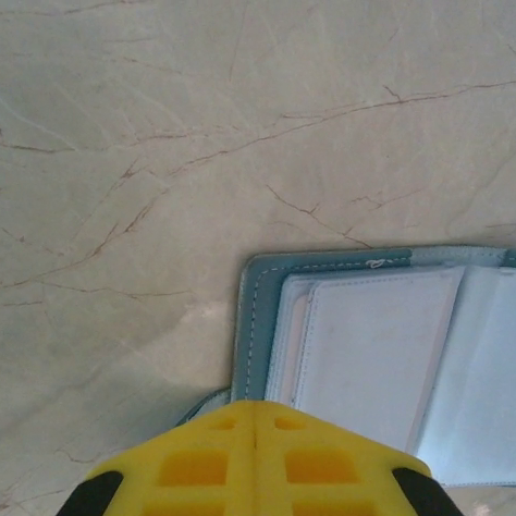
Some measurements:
1. Looking down the gripper's axis, how far ahead of the tips is the card holder at pixel x=421, y=371?
4.7 centimeters
2. What's the horizontal offset of the card holder at pixel x=421, y=371 from the tool tip in this view?
right: 5.8 centimeters
